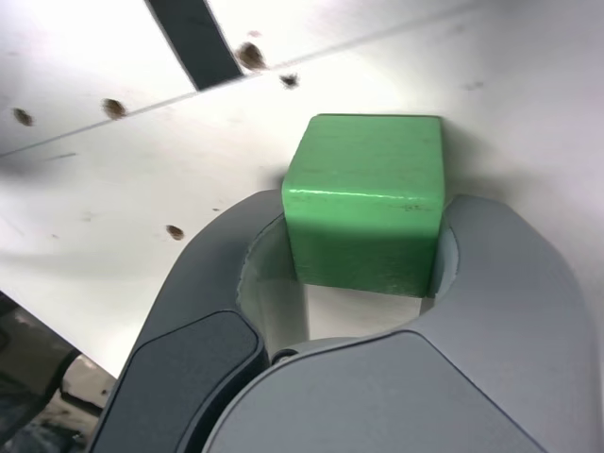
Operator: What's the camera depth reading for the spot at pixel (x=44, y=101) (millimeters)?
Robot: Close to 151 mm.
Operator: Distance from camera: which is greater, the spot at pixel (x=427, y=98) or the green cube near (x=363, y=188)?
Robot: The spot at pixel (x=427, y=98) is farther.
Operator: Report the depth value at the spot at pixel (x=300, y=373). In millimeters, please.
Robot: Depth: 59 mm.
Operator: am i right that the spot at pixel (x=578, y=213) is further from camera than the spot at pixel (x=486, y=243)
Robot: yes
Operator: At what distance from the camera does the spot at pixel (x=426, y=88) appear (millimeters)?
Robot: Around 109 mm.
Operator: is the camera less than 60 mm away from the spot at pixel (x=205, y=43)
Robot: no
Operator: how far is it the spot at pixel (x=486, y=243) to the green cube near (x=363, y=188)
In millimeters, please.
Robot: Estimated: 30 mm.
